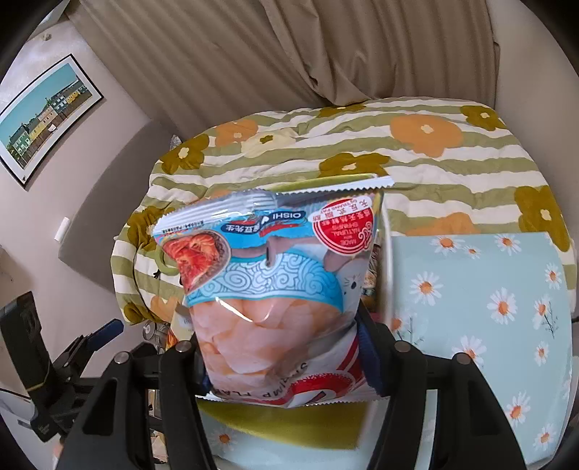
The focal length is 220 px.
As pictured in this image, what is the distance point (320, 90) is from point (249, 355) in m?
1.188

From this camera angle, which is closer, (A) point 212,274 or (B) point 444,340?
(A) point 212,274

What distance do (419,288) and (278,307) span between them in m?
0.297

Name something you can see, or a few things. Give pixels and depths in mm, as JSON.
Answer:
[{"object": "quilt", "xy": [362, 152], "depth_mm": 737}, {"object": "shrimp chip bag", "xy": [274, 274], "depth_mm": 72}]

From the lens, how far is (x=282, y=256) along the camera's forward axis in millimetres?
73

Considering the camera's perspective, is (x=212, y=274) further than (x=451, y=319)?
No

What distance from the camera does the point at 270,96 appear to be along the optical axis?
44.21 inches

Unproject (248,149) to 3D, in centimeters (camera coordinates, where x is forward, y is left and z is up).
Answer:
(96.4, 20.4, 45.9)

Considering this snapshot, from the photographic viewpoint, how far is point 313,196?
76 millimetres

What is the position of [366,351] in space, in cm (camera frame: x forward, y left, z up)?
(7.8, -3.0, -4.1)

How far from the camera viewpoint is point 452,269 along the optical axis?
282 millimetres

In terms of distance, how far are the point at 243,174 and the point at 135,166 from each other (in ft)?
2.455

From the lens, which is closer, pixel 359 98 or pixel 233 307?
pixel 233 307

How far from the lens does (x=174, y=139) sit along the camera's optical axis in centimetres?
128.4

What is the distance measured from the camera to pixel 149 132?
44.39 inches

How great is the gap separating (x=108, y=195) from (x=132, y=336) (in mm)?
839

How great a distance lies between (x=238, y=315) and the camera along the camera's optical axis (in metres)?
0.070

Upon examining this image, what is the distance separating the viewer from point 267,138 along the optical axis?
95.0 centimetres
